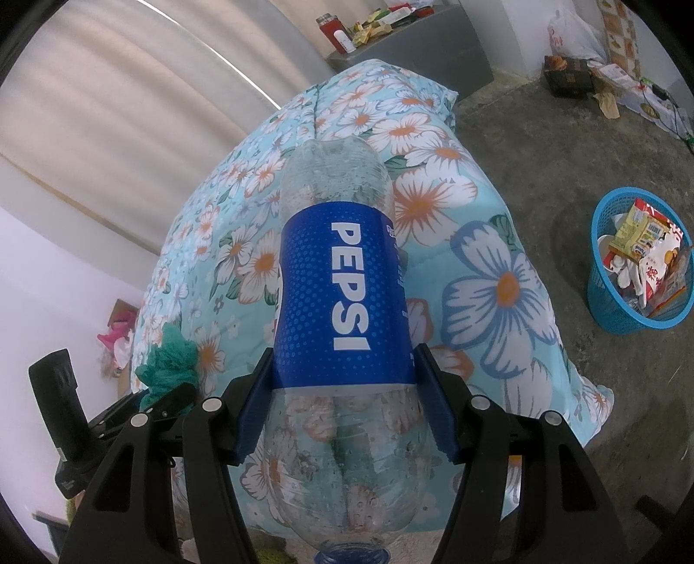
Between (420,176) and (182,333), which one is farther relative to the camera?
(182,333)

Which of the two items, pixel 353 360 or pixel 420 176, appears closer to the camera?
pixel 353 360

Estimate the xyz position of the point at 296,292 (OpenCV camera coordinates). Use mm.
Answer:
(-19, 2, 104)

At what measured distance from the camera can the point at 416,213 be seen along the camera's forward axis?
154 millimetres

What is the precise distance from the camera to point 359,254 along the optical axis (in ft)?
0.345

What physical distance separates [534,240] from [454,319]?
1.947 feet

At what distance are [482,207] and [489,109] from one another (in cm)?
99.5

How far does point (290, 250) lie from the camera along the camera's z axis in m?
0.114

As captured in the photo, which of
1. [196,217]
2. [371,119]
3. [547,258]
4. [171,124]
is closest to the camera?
[371,119]

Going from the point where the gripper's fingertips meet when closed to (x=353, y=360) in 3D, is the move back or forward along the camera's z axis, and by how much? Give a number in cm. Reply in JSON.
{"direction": "back", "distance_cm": 4.1}

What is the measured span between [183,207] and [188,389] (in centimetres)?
51.7

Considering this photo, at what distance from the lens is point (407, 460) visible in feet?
0.330

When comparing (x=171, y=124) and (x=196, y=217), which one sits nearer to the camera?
(x=196, y=217)

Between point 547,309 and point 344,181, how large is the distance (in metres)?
0.119

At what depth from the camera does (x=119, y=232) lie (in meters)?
1.079

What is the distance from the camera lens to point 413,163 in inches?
6.83

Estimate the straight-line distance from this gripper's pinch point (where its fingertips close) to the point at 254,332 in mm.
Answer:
86

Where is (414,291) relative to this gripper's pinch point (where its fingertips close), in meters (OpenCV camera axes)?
(0.035, -0.034, 0.007)

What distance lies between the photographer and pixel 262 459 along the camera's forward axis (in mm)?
138

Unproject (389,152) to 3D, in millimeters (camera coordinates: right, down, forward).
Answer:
(35, -106, 193)

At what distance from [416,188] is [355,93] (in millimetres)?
223

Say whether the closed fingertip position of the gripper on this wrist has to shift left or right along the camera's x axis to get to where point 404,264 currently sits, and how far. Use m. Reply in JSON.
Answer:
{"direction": "right", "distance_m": 0.032}

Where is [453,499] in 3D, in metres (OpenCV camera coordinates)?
(0.048, 0.094, 0.083)

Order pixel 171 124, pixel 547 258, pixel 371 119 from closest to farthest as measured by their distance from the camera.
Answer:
pixel 371 119
pixel 547 258
pixel 171 124

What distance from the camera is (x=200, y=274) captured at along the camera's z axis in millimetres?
292

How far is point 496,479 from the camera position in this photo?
0.045 m

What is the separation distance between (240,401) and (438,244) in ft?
0.397
